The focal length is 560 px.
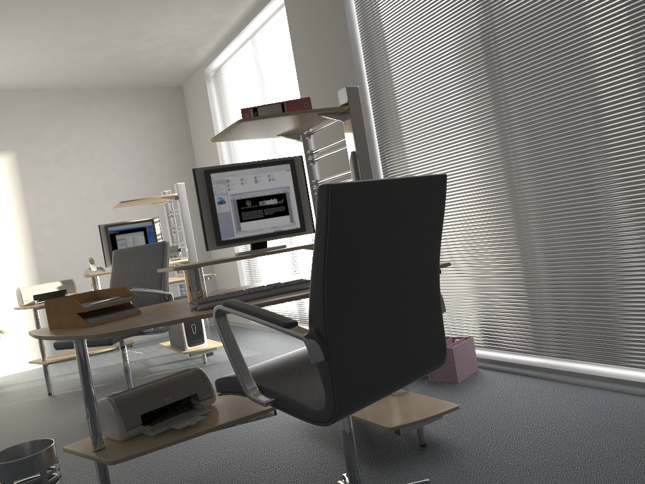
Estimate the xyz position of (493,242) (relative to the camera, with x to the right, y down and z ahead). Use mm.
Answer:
(960, 5, 3135)

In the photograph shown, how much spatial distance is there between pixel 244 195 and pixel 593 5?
1752mm

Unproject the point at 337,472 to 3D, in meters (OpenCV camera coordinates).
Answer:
(0.06, 0.90, 2.17)

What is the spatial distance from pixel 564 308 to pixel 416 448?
111cm

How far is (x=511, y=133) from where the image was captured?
2920 millimetres

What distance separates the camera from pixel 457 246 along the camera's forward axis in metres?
3.39

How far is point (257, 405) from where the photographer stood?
228cm

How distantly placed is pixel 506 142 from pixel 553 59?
474 millimetres

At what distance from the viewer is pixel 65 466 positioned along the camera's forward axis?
276 cm

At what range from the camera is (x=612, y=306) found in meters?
2.58

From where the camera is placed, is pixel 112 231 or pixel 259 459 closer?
pixel 259 459

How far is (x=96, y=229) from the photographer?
6.34m

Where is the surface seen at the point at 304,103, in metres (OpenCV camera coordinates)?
(-0.08, -0.63, 2.53)

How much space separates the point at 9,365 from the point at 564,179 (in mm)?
5656

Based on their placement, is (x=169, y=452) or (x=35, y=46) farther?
(x=35, y=46)

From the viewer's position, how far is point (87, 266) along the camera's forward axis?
6.27 metres

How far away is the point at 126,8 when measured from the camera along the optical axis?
180 inches

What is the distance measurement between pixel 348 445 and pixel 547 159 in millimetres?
1808

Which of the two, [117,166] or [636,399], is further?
[117,166]

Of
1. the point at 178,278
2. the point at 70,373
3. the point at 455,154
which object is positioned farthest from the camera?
the point at 70,373

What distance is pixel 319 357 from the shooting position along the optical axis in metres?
1.35

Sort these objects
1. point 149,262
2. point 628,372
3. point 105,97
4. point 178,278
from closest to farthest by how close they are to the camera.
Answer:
point 628,372, point 149,262, point 178,278, point 105,97

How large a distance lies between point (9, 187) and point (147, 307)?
172 inches
